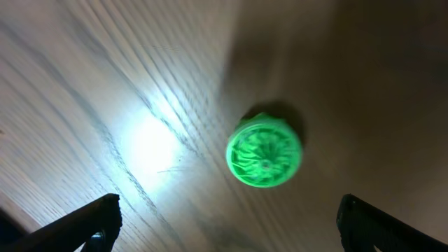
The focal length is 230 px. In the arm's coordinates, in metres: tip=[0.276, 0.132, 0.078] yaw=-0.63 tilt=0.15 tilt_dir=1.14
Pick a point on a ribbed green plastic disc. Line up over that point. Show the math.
Ribbed green plastic disc: pixel (263, 155)
Where the gripper would land: (227, 146)
Offset right in the image: about 0.025 m
Offset up in the image: about -0.005 m
Image right, in the arm's axes = (cos(yaw), sin(yaw)) = (cos(-0.63), sin(-0.63)) = (0.808, -0.589)
Image up, in the arm's axes = (-sin(yaw), cos(yaw)) = (0.589, 0.808)
Move = offset right * image right + offset up * image up = 0.025 * (0.808, -0.589) + (-0.005) * (0.589, 0.808) = (0.017, -0.019) m
Goal = tip + move = (0.276, 0.132) + (0.017, -0.019) = (0.293, 0.113) m
Length of the move = sqrt(0.017^2 + (-0.019)^2) = 0.025 m
Already lined up (within 0.02 m)? 0.025 >= 0.02, so no
